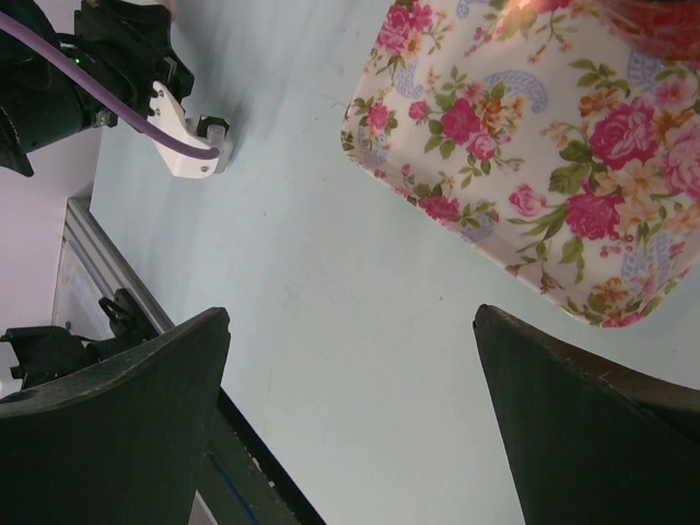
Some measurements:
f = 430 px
(1) Does dragging the glossy red cup leftward take it away from the middle of the image?
Solution: no
(2) In the camera view, is neither 'the gripper is right of the glossy red cup' nor 'the glossy red cup is left of the gripper' false?
Solution: no
